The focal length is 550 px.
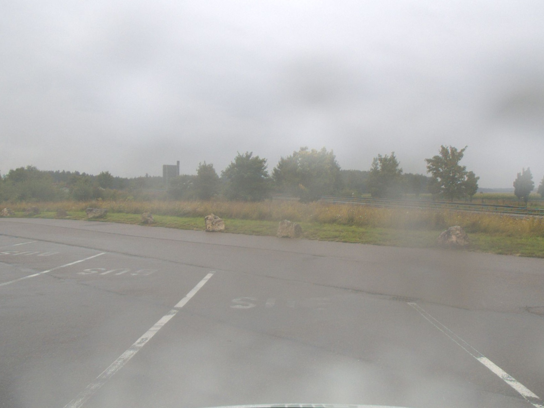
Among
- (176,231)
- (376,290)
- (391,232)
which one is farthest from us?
(176,231)

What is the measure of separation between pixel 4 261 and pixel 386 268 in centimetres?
929

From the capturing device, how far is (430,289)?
9440 mm

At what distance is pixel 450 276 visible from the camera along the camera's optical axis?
35.7 ft

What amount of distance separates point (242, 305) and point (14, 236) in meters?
16.8

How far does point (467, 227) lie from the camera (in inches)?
708

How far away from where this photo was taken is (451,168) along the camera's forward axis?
2516 inches

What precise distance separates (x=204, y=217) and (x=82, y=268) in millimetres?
15566

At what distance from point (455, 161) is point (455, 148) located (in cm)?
169

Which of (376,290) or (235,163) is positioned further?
(235,163)

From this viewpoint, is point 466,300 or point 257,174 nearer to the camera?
point 466,300

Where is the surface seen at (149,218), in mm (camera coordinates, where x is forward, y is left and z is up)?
(27129, 6041, -681)

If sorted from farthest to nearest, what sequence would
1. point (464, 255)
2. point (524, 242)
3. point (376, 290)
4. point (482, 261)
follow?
1. point (524, 242)
2. point (464, 255)
3. point (482, 261)
4. point (376, 290)

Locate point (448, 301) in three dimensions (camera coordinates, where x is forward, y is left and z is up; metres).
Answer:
(8.43, -2.73, -1.44)

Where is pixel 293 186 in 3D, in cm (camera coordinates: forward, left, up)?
(5657, -220, 175)

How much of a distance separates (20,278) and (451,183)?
60.5m

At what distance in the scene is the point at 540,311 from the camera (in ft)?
24.9

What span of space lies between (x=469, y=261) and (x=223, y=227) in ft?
40.1

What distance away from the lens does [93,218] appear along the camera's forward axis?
31.3m

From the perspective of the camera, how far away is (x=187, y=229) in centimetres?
2417

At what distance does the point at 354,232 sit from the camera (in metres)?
19.3

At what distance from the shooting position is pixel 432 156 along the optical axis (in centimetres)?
6519

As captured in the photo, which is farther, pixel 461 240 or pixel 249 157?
pixel 249 157
